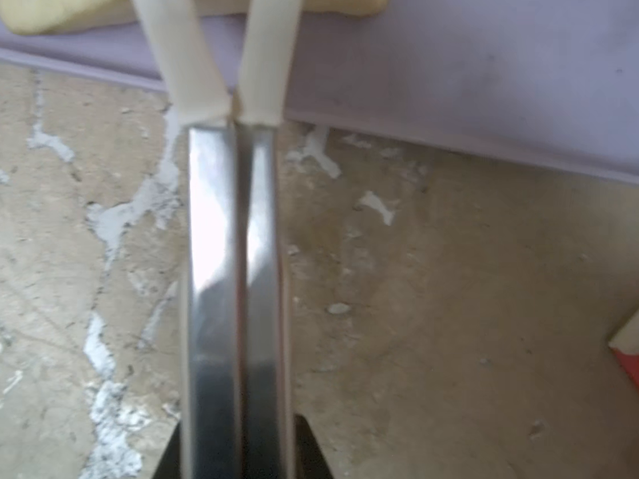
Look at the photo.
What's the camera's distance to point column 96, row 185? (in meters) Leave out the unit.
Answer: 0.120
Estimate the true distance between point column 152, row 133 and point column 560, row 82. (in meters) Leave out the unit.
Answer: 0.162
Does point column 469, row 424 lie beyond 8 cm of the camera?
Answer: Yes.
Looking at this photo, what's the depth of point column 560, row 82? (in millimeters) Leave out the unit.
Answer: 175
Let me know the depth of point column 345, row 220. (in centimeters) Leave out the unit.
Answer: 15.2
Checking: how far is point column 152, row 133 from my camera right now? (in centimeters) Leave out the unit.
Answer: 12.5
